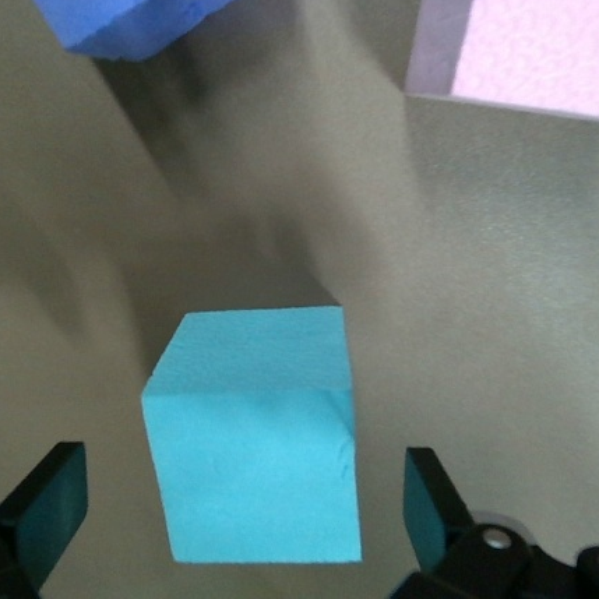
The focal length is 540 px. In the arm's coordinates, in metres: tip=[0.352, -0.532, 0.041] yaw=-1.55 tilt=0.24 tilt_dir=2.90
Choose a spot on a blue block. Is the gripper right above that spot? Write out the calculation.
Blue block: at (246, 395)
Where the gripper would land: (246, 474)
Gap right in the picture ~ 0.003 m
Gap up in the picture ~ 0.035 m
Picture right, in the arm's axes = (cos(yaw), sin(yaw)) = (cos(-1.55), sin(-1.55)) = (0.021, -1.000)
Picture up, in the arm's axes = (-sin(yaw), cos(yaw)) = (1.000, 0.021)
Move = gap right * picture right + gap up * picture up = 0.003 * (0.021, -1.000) + 0.035 * (1.000, 0.021) = (0.035, -0.002) m
Goal = tip + move = (0.352, -0.532) + (0.035, -0.002) = (0.387, -0.534) m
Length of the move = sqrt(0.035**2 + (-0.002)**2) = 0.035 m
Lined up (within 0.02 m)? 0.035 >= 0.02, so no
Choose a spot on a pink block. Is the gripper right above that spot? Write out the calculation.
Pink block: at (588, 23)
Where the gripper would land: (246, 474)
Gap right in the picture ~ 0.076 m
Gap up in the picture ~ 0.122 m
Picture right, in the arm's axes = (cos(yaw), sin(yaw)) = (cos(-1.55), sin(-1.55)) = (0.021, -1.000)
Picture up, in the arm's axes = (-sin(yaw), cos(yaw)) = (1.000, 0.021)
Move = gap right * picture right + gap up * picture up = 0.076 * (0.021, -1.000) + 0.122 * (1.000, 0.021) = (0.124, -0.073) m
Goal = tip + move = (0.352, -0.532) + (0.124, -0.073) = (0.476, -0.605) m
Length of the move = sqrt(0.124**2 + (-0.073)**2) = 0.144 m
Lined up (within 0.02 m)? 0.144 >= 0.02, so no
